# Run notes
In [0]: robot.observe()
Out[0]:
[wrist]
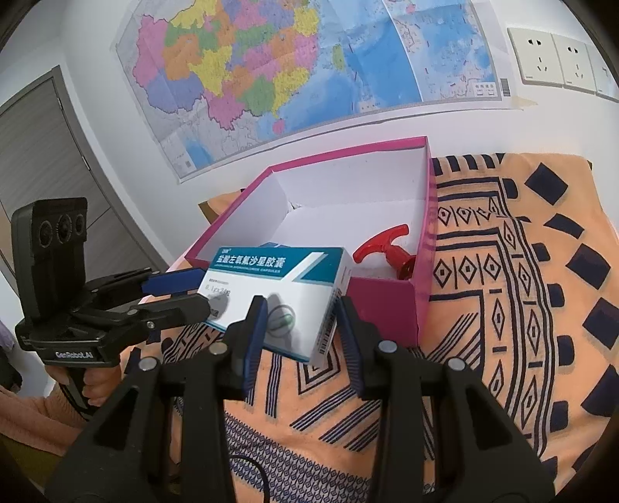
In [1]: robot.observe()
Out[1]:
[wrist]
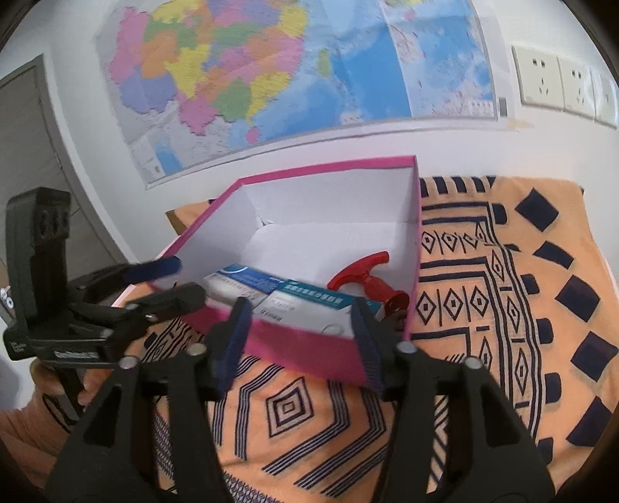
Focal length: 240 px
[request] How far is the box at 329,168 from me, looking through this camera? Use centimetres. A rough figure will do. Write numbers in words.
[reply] thirty-one centimetres
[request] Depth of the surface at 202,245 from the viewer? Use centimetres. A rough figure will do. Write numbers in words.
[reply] thirty-three centimetres
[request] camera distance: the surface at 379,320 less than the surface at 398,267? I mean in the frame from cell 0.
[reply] yes
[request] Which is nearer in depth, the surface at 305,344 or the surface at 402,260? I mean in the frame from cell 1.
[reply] the surface at 305,344
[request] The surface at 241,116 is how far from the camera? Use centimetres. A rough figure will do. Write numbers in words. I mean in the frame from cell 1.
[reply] thirty-seven centimetres
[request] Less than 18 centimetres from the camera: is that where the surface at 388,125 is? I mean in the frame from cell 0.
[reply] no
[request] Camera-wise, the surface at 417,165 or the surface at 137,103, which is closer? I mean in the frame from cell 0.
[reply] the surface at 417,165
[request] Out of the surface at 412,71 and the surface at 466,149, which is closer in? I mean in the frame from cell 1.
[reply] the surface at 412,71
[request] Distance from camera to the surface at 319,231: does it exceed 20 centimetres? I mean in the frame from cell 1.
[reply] yes
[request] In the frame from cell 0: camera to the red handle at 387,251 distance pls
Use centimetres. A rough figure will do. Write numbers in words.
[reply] twenty-eight centimetres
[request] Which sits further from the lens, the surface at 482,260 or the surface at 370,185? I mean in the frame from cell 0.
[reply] the surface at 370,185
